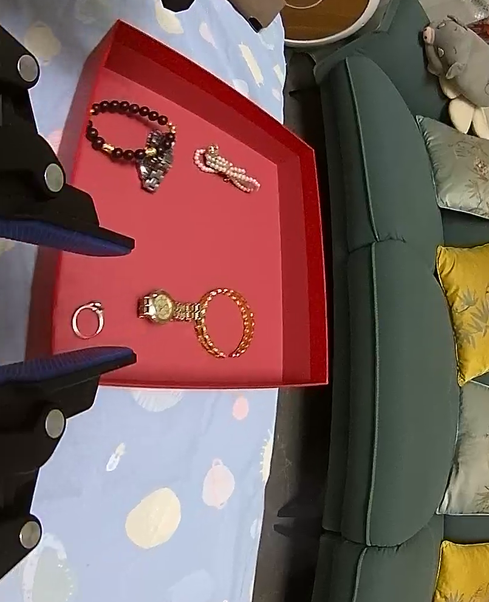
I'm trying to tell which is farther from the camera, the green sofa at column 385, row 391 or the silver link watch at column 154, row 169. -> the green sofa
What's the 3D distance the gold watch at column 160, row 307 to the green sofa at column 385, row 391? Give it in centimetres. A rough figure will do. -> 64 centimeters
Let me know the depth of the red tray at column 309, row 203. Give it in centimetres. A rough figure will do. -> 36 centimeters
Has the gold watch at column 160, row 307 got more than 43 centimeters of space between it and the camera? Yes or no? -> no
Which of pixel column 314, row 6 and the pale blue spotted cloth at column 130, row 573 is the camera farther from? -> pixel column 314, row 6
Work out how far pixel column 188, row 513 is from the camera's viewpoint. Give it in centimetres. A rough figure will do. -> 25 centimeters
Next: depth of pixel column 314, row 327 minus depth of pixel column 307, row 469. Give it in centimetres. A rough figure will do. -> -69 centimeters
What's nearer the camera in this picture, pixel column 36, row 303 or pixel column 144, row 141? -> pixel column 36, row 303
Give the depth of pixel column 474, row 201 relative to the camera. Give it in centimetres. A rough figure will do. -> 108 centimeters
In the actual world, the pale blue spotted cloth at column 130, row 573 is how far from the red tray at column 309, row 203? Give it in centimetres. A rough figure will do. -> 36 centimeters
